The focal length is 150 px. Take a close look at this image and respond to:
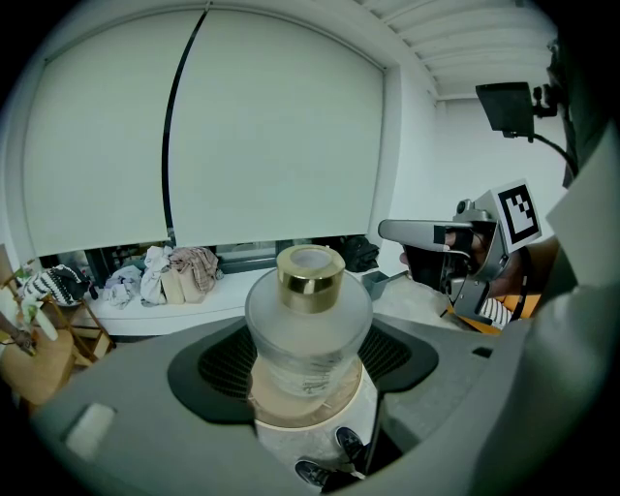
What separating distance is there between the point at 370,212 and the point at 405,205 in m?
0.41

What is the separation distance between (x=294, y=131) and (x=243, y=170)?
1.473 feet

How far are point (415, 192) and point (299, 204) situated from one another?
1373 mm

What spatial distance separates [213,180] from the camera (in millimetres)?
765

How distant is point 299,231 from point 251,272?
21.26 inches

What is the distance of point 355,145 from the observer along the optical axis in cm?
112.9

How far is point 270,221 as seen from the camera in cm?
104.3

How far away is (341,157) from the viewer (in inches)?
43.81

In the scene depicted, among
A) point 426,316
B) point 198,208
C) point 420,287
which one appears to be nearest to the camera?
point 198,208

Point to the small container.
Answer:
(307, 330)

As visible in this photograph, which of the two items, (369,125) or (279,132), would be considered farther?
(369,125)

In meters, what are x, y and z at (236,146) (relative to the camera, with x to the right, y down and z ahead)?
(-0.457, -0.621, 0.751)

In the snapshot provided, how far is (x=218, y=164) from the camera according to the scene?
74.1cm

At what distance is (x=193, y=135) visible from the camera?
59.8cm

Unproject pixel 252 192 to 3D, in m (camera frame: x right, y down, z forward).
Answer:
(-0.387, -0.361, 0.907)

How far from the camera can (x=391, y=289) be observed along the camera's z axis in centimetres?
175.3

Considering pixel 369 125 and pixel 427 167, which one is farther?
pixel 427 167

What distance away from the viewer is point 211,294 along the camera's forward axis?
871 mm
